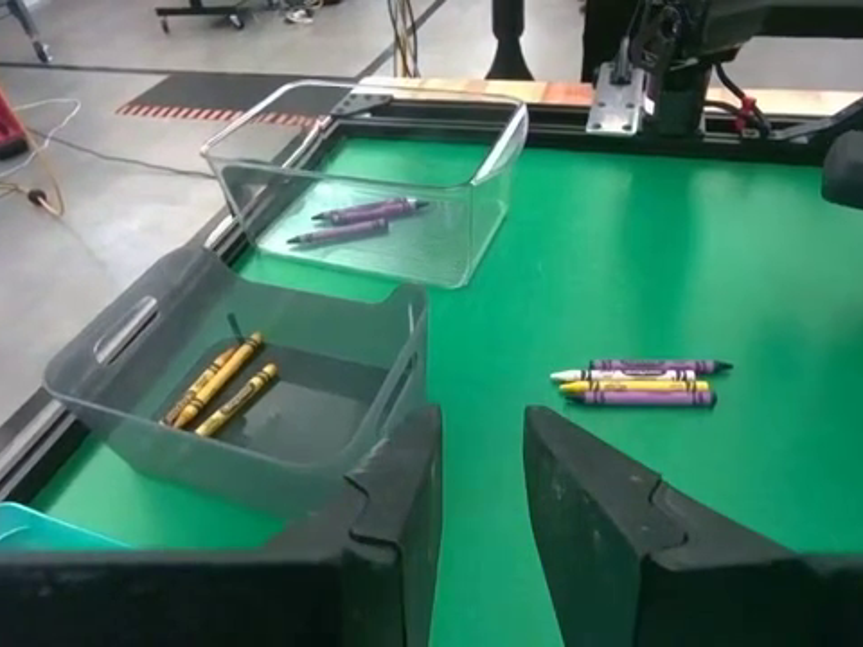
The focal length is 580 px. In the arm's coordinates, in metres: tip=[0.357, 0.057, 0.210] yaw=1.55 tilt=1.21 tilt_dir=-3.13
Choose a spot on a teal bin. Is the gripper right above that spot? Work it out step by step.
Teal bin: at (8, 529)
Where the gripper would land: below the picture
Error right in the picture ≈ -0.235 m
Error up in the picture ≈ 0.082 m
Picture right, in the arm's axes = (cos(yaw), sin(yaw)) = (cos(1.55), sin(1.55)) = (0.021, 1.000)
Picture up, in the arm's axes = (-sin(yaw), cos(yaw)) = (-1.000, 0.021)
Move = error right · picture right + error up · picture up = -0.235 · (0.021, 1.000) + 0.082 · (-1.000, 0.021) = (-0.087, -0.233) m
Goal = tip + move = (0.357, 0.057) + (-0.087, -0.233) = (0.270, -0.176) m
Distance to move = √((-0.087)² + (-0.233)²) = 0.249 m
Lined up (within 0.02 m)? 0.249 ≥ 0.02, so no
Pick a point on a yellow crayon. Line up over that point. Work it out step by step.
Yellow crayon: at (268, 374)
Where the gripper would land: below the picture
Error right in the picture ≈ -0.141 m
Error up in the picture ≈ 0.216 m
Picture right, in the arm's axes = (cos(yaw), sin(yaw)) = (cos(1.55), sin(1.55)) = (0.021, 1.000)
Picture up, in the arm's axes = (-sin(yaw), cos(yaw)) = (-1.000, 0.021)
Move = error right · picture right + error up · picture up = -0.141 · (0.021, 1.000) + 0.216 · (-1.000, 0.021) = (-0.219, -0.136) m
Goal = tip + move = (0.357, 0.057) + (-0.219, -0.136) = (0.138, -0.079) m
Distance to move = √((-0.219)² + (-0.136)²) = 0.258 m
Lined up before moving (within 0.02 m)? 0.258 ≥ 0.02, so no
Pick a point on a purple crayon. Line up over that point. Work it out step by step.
Purple crayon: at (396, 207)
Where the gripper would land: below the picture
Error right in the picture ≈ -0.046 m
Error up in the picture ≈ 0.307 m
Picture right, in the arm's axes = (cos(yaw), sin(yaw)) = (cos(1.55), sin(1.55)) = (0.021, 1.000)
Picture up, in the arm's axes = (-sin(yaw), cos(yaw)) = (-1.000, 0.021)
Move = error right · picture right + error up · picture up = -0.046 · (0.021, 1.000) + 0.307 · (-1.000, 0.021) = (-0.308, -0.040) m
Goal = tip + move = (0.357, 0.057) + (-0.308, -0.040) = (0.049, 0.017) m
Distance to move = √((-0.308)² + (-0.040)²) = 0.311 m
Lined up before moving (within 0.02 m)? 0.311 ≥ 0.02, so no
